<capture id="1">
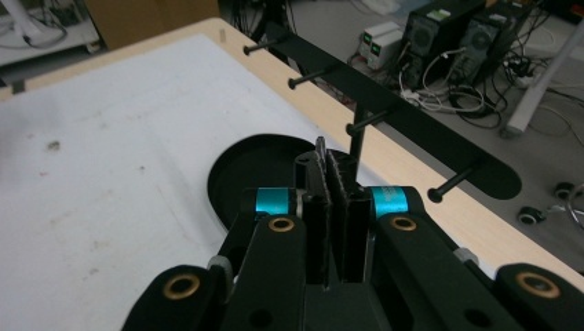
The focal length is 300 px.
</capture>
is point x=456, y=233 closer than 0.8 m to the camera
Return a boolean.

True

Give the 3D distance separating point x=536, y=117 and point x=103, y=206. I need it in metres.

It's about 1.96 m.

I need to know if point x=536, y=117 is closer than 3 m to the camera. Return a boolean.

True

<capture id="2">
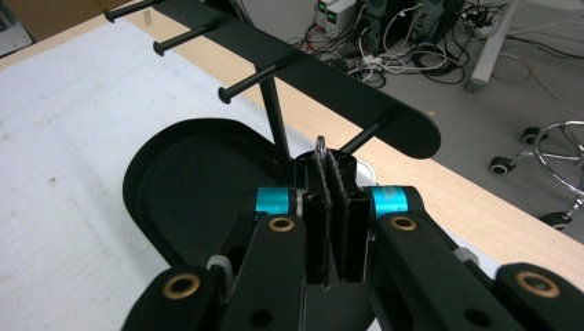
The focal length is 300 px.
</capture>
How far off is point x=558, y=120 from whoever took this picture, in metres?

Close to 1.32 m.

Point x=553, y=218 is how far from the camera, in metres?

It's roughly 1.03 m from the lens.

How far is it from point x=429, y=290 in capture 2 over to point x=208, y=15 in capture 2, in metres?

Close to 0.20 m.

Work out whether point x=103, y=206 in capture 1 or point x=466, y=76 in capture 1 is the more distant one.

Looks like point x=466, y=76 in capture 1.

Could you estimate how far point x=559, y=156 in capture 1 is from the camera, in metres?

1.39 m, roughly.

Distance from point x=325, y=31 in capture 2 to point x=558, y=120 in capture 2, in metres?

It comes to 1.19 m.

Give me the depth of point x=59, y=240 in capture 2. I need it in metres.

That's 0.31 m.

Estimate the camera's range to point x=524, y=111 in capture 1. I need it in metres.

1.49 m.

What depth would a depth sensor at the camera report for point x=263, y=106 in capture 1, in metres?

It's roughly 0.49 m from the lens.

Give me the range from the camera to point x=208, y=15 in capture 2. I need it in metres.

That's 0.19 m.

